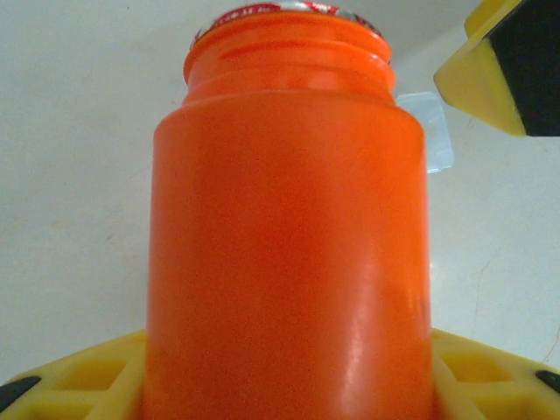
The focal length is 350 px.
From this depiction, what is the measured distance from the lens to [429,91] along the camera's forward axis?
20.0 cm

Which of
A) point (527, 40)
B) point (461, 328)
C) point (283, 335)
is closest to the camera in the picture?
point (283, 335)

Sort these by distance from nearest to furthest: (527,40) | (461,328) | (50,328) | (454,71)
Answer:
(527,40), (454,71), (50,328), (461,328)

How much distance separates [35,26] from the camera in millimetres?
151

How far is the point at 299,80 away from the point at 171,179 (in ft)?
0.095

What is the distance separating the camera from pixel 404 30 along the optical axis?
201mm

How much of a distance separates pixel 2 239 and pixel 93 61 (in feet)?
0.283

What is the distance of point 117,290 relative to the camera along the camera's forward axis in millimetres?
149

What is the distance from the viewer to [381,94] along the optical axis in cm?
6.8

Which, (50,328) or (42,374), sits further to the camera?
(50,328)

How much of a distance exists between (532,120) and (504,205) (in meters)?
0.118

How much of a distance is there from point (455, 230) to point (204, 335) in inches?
7.04

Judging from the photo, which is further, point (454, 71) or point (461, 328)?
point (461, 328)

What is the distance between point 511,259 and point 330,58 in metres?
0.198

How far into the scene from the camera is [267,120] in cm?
5.6

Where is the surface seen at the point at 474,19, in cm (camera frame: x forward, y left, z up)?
(16.9, -9.6, 9.4)

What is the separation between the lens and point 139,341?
0.075 meters

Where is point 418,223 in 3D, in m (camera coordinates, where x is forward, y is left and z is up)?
(0.064, -0.026, -0.003)

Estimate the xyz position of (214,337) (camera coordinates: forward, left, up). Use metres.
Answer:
(0.055, 0.011, -0.020)

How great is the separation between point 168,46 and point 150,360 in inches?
5.94

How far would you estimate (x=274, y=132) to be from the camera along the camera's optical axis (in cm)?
5.5

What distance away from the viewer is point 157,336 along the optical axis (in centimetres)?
6.1
